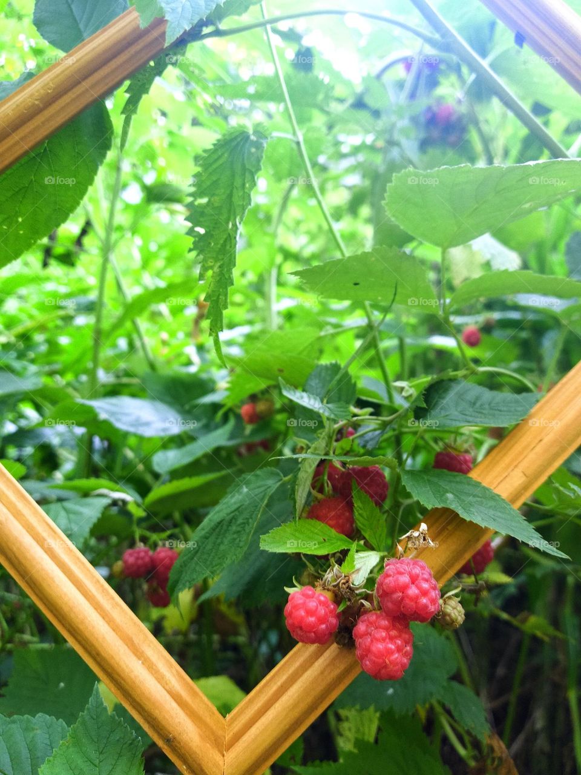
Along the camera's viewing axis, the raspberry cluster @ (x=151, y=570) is 0.36 metres out.
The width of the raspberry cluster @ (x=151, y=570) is 0.03 metres.
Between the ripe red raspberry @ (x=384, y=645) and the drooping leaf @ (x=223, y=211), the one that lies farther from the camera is the drooping leaf.
